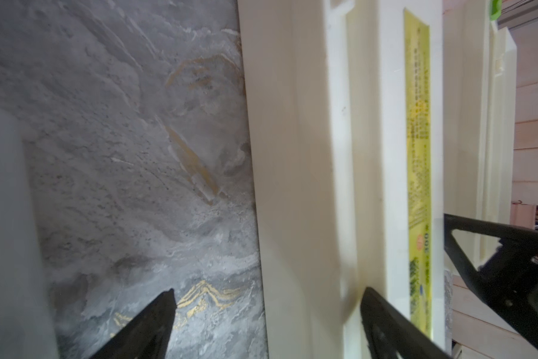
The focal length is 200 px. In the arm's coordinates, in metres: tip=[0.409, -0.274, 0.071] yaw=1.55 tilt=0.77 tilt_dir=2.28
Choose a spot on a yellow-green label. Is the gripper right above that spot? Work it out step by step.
Yellow-green label: pixel (416, 30)
Spot straight below the gripper: (222, 263)
Gap right in the picture ≈ 0.059 m
Gap up in the picture ≈ 0.119 m
Picture right, in the arm's axes = (cos(yaw), sin(yaw)) = (cos(1.55), sin(1.55)) = (0.021, 1.000)
Picture up, in the arm's axes = (-sin(yaw), cos(yaw)) = (-1.000, 0.021)
Move = gap right × picture right + gap up × picture up = 0.059 × (0.021, 1.000) + 0.119 × (-1.000, 0.021) = (-0.118, 0.061) m
New position = tip + move = (0.409, -0.274) + (-0.118, 0.061) = (0.291, -0.213) m
Distance to move = √((-0.118)² + 0.061²) = 0.133 m
Lined up (within 0.02 m)? 0.133 ≥ 0.02, so no
